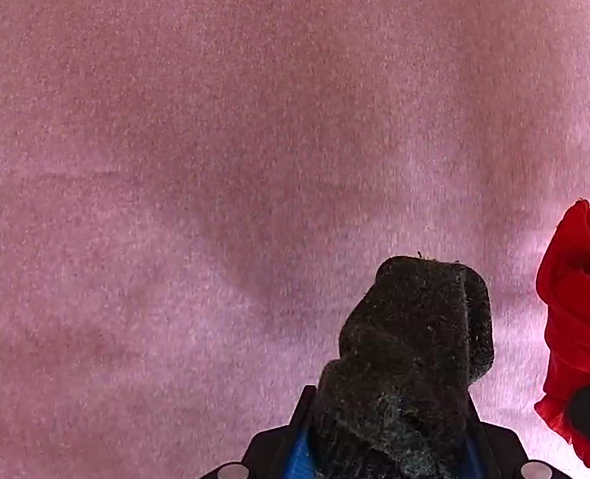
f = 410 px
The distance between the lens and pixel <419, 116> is 6 inches.
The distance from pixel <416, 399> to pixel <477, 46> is 6 inches.
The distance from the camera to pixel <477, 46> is 7 inches.
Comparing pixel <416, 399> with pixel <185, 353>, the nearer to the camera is pixel <416, 399>.
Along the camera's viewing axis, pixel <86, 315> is 5 inches out.
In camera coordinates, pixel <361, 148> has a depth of 6 inches.
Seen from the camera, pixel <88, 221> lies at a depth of 5 inches.
